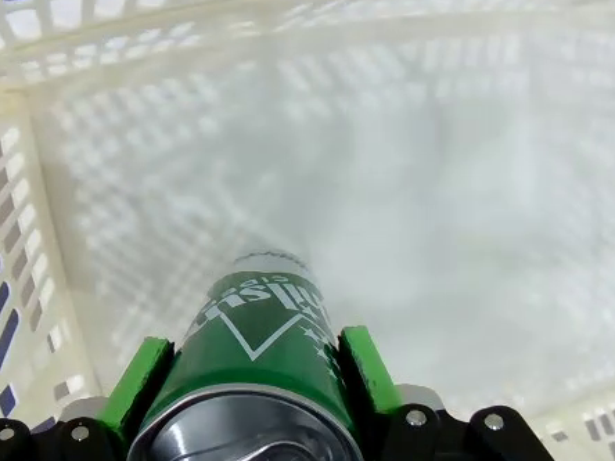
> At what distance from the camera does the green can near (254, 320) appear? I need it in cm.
Estimated at 13.1 cm.
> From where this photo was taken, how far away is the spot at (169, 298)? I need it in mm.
Close to 234 mm.
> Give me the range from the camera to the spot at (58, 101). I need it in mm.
205 mm from the camera.
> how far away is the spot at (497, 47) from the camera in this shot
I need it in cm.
It's about 22.4 cm away.
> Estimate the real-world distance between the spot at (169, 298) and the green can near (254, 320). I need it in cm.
It's about 11.6 cm.
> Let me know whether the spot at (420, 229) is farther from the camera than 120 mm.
yes
